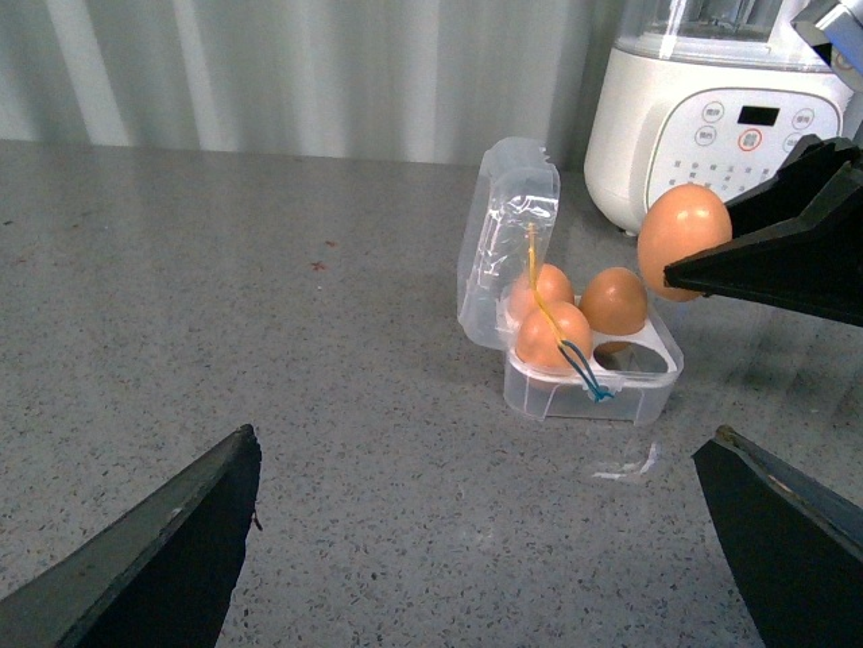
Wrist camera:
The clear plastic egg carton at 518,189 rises 14.0cm from the tabletop.
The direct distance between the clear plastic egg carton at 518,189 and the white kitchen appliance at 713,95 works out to 29.8cm.
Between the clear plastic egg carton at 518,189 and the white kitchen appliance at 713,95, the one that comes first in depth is the clear plastic egg carton.
